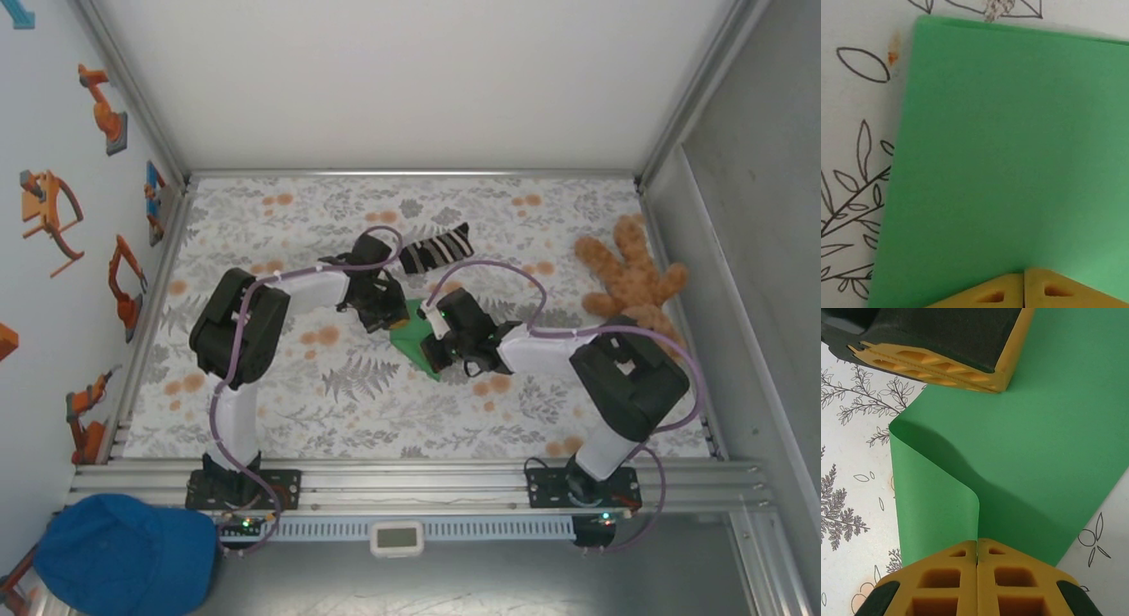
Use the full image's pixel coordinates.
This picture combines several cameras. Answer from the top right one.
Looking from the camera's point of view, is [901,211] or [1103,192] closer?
[901,211]

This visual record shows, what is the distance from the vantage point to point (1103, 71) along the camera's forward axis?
0.075m

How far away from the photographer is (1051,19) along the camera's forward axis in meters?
0.066

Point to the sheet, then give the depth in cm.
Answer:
(1075,164), 8.3 cm

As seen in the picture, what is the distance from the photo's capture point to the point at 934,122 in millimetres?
65

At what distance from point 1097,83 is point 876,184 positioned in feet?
0.133

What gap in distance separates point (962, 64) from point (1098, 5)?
0.025 meters

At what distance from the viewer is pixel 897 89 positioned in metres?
0.061

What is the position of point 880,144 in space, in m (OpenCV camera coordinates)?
(-0.013, -0.001, 0.064)

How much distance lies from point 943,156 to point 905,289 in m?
0.027

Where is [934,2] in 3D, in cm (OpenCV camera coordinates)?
(-0.5, -2.0, 5.7)

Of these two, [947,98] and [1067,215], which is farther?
[1067,215]

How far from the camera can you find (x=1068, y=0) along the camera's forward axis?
0.066 metres

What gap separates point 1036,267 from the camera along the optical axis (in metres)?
0.093

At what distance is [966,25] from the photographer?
60mm

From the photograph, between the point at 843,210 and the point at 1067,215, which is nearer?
the point at 843,210

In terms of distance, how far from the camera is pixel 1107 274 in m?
0.107
